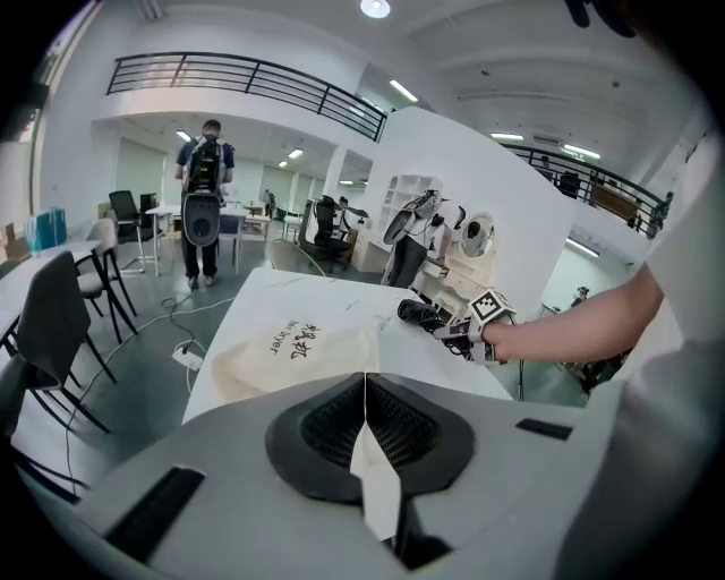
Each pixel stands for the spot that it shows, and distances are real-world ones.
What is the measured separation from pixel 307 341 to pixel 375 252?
9.711 feet

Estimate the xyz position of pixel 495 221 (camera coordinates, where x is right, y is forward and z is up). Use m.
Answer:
(1.753, 1.867, 0.907)

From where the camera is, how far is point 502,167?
1.66 metres

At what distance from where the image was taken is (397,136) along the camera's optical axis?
2.96 m

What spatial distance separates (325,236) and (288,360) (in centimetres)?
257.9

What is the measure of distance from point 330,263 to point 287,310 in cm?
267.6

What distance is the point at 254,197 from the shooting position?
15.422 ft

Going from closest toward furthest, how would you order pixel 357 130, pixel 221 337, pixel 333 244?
1. pixel 221 337
2. pixel 333 244
3. pixel 357 130

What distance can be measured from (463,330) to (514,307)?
217.6cm

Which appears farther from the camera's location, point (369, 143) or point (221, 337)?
point (369, 143)

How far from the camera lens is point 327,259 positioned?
10.225 ft

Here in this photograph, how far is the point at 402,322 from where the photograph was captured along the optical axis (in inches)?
21.82

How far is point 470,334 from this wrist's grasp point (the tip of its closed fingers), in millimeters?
321

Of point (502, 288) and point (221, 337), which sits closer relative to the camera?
point (221, 337)

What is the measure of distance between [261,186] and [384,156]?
399.6cm

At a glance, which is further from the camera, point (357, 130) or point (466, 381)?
point (357, 130)

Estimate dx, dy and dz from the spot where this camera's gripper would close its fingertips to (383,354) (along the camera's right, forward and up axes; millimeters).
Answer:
(39, 290, -105)

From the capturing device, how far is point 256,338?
8.76 inches

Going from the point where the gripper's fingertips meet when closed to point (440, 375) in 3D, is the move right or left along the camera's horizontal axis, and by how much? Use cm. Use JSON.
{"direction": "right", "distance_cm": 18.0}

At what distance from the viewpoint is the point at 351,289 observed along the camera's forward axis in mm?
651

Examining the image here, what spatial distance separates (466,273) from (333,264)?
2176mm

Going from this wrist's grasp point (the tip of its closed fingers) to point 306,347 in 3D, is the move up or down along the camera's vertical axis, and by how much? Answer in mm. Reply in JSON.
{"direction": "down", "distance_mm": 34}

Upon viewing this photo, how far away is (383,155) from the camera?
10.814 ft

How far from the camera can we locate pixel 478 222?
2016 millimetres

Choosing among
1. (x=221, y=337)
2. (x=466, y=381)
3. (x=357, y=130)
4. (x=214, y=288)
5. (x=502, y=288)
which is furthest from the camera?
(x=357, y=130)

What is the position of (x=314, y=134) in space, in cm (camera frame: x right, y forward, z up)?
(-103.8, 276.2, 323.6)

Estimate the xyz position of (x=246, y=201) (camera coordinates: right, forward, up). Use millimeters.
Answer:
(-3876, 4611, 2909)
